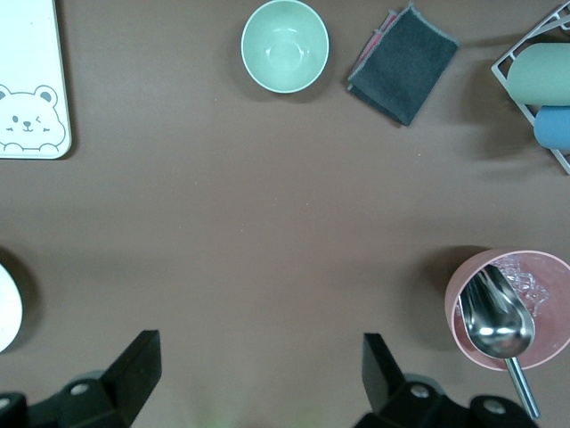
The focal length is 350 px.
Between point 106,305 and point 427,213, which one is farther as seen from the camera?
point 106,305

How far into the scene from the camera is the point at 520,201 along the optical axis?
56.1 cm

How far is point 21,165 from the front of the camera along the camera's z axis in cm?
55.5

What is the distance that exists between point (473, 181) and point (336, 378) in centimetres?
41.9

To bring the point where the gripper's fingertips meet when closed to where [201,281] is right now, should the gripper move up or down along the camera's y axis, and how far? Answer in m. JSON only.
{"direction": "down", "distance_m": 0.054}

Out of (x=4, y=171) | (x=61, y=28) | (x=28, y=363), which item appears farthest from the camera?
(x=28, y=363)

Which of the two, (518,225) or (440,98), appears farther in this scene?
(518,225)

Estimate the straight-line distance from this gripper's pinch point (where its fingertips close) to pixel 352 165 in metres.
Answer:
0.427

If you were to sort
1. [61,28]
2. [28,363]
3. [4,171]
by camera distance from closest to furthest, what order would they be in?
[61,28] → [4,171] → [28,363]

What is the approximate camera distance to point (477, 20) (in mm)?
506

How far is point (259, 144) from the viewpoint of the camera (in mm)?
545

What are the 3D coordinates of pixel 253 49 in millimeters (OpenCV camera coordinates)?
(-49, -239, 494)

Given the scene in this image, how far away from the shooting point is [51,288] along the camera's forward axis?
1.962 ft

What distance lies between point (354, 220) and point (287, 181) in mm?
129

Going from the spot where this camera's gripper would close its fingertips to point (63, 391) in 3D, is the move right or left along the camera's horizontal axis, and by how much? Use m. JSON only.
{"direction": "left", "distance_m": 0.057}

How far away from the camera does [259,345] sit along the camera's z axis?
2.022ft

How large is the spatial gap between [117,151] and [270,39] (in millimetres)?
295

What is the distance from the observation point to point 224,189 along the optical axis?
560 millimetres

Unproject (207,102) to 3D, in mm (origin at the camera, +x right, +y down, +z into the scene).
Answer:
(-123, -174, 533)

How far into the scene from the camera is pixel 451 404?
0.347 ft

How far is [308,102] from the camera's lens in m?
0.532

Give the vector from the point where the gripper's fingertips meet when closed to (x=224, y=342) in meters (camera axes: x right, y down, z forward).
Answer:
(-0.101, 0.168, 0.452)

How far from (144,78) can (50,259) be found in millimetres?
348

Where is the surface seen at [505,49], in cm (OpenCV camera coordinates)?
(32.9, -25.0, 51.4)

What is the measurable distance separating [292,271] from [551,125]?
431mm

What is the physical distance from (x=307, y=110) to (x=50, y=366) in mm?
651
